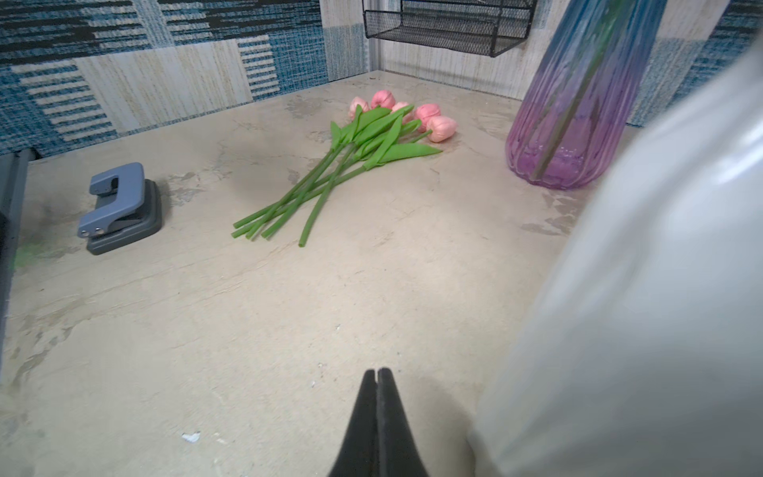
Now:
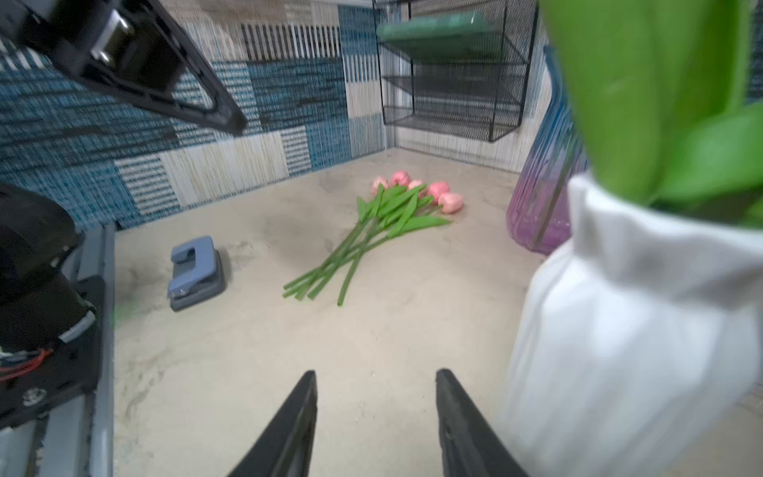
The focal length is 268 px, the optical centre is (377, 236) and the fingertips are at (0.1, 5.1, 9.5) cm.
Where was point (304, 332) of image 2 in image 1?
[256, 279]
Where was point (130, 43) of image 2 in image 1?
out of view
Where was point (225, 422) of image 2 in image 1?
[144, 390]
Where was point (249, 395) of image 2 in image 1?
[179, 356]
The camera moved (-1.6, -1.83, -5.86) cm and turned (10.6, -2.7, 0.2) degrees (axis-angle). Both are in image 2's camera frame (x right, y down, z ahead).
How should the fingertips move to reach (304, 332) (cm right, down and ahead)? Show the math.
Same point in image 1: (256, 279)
Lens distortion: small
Without the rotation = (256, 279) rotated by (-10.6, 2.7, -0.2) degrees = (266, 331)
Shift in x = 266 − 304 = -38 px
Pixels from centre = 266 − 377 = -111 px
Depth = (focal length × move right − pixels from centre × move ahead) ÷ shift = (268 × (-1.6) − (-111) × (-5.86)) ÷ (-38) = (-428.8 − 650.46) ÷ (-38) = -1079.26 ÷ (-38) = 28.4 cm
Right of the camera ≈ -7.7 cm
Down from the camera ≈ 9.5 cm
From the fingertips = (right, down, depth) − fingertips = (-7.7, 9.5, 28.4) − (0.1, 5.1, 9.5) = (-7.8, 4.4, 18.9) cm
Between the fingers? no
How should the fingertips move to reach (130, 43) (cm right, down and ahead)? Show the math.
Same point in image 1: out of view, so can't triangulate
Depth ≈ 16.5 cm
Right of the camera ≈ -15.2 cm
Down from the camera ≈ -11.1 cm
From the fingertips = (right, down, depth) − fingertips = (-15.2, -11.1, 16.5) − (0.1, 5.1, 9.5) = (-15.3, -16.2, 7.0) cm
Between the fingers? no
